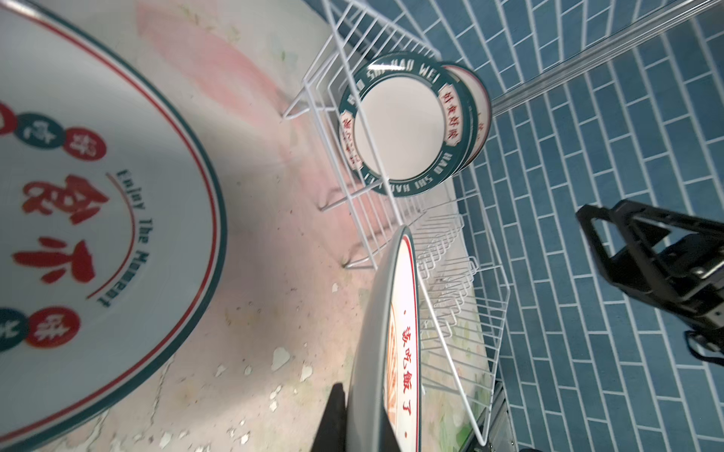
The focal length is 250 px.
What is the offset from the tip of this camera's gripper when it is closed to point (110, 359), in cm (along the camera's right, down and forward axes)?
(-12.6, 0.4, 3.8)

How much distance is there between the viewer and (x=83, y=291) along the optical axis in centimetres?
13.6

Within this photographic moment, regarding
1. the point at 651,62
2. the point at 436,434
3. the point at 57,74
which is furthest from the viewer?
the point at 651,62

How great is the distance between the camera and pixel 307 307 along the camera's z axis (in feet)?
0.916

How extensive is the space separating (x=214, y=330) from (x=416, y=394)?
167 millimetres

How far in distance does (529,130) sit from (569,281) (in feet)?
1.270

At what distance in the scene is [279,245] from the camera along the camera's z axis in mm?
268

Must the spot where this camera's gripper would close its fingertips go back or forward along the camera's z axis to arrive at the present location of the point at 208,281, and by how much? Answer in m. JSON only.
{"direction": "forward", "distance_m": 0.073}

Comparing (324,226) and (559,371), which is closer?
(324,226)

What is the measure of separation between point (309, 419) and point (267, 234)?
178 mm

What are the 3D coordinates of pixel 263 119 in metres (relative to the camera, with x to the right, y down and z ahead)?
(-0.099, -0.133, 0.284)

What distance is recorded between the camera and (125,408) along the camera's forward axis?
0.530 feet

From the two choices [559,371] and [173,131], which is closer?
[173,131]

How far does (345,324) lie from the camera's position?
1.044 feet

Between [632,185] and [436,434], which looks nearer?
[436,434]

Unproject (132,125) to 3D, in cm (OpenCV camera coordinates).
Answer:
(-13.9, -7.3, 16.1)

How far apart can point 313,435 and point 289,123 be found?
0.326m

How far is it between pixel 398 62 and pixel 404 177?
0.459 feet

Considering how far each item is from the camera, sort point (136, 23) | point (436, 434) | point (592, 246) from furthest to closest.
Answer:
point (436, 434) > point (592, 246) > point (136, 23)

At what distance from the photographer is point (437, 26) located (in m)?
0.491

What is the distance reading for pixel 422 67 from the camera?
339 mm

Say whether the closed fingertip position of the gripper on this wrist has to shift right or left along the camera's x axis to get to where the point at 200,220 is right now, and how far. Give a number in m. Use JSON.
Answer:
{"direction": "left", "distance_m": 0.104}

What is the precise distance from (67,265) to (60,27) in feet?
0.394

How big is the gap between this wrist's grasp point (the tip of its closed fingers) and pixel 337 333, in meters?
0.216

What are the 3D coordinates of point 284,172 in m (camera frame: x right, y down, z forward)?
(-0.079, -0.080, 0.291)

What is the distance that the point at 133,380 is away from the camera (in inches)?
5.18

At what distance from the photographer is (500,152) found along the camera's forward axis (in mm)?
737
